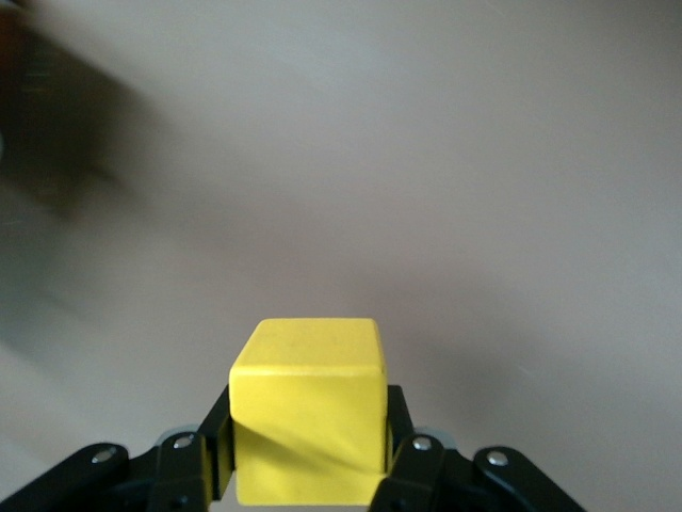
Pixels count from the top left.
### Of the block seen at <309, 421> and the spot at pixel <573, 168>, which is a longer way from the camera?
It would be the spot at pixel <573, 168>.

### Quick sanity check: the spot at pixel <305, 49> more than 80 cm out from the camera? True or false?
False.

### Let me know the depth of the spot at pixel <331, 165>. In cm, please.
Roughly 39.5 cm.

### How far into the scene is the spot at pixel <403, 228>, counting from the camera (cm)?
39.5 cm.

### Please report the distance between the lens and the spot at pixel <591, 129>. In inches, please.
The spot at pixel <591, 129> sits about 13.8 in away.

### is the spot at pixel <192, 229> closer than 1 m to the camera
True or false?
True.

